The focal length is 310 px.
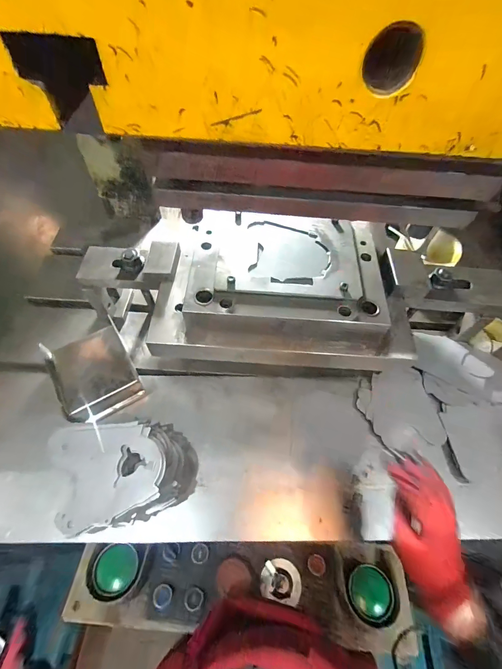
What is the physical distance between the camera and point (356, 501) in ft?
1.71

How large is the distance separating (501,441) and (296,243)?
1.668 ft

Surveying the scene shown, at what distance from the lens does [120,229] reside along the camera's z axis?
81.6 cm

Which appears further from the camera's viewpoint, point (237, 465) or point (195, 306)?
point (237, 465)

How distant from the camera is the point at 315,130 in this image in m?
0.16

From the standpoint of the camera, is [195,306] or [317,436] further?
[317,436]

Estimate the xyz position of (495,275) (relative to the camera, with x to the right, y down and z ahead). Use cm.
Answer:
(50.9, -12.2, 65.2)

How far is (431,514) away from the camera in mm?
349

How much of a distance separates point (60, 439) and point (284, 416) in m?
0.36

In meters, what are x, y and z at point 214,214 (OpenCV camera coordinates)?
(-0.068, -0.219, 0.572)

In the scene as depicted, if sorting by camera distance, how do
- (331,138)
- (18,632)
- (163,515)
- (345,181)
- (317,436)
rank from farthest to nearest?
(317,436) → (163,515) → (18,632) → (345,181) → (331,138)

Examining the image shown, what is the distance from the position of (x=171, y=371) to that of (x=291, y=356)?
25.7 cm

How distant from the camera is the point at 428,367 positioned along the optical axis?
65.4cm

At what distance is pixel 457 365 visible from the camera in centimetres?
64.5

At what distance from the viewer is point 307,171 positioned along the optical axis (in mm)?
302

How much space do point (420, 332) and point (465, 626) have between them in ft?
1.67

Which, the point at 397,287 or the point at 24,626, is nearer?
the point at 24,626

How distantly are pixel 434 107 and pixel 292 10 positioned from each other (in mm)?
79

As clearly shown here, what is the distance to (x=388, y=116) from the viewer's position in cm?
15.5

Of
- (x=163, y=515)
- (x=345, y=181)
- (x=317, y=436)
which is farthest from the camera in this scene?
(x=317, y=436)

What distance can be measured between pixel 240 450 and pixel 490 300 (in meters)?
0.55

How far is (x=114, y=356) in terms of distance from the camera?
59.9 cm

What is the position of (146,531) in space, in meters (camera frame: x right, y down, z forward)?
(-0.161, 0.305, 0.485)
